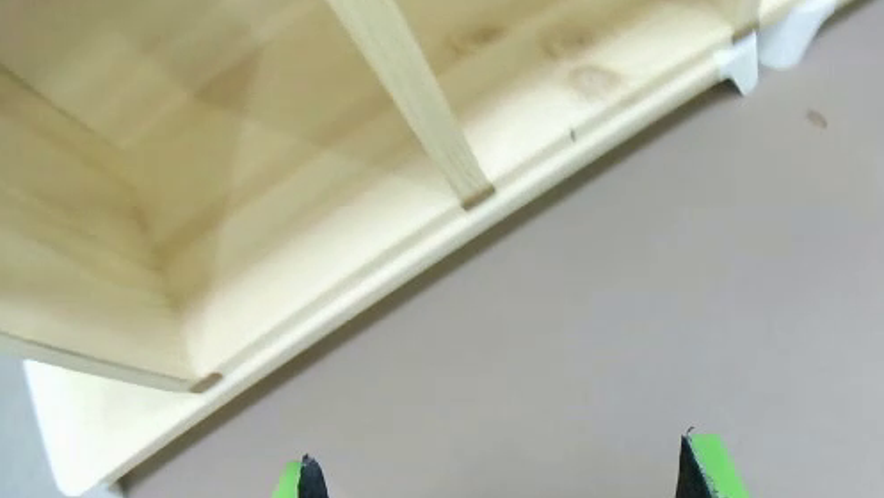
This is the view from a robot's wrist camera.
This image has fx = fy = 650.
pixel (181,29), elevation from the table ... 12.5 centimeters
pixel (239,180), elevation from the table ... 6.9 centimeters
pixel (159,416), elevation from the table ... 5.3 centimeters
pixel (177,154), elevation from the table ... 7.1 centimeters
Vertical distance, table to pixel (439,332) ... 0.0 centimeters
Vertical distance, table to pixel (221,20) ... 11.1 centimeters
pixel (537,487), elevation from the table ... 0.0 centimeters
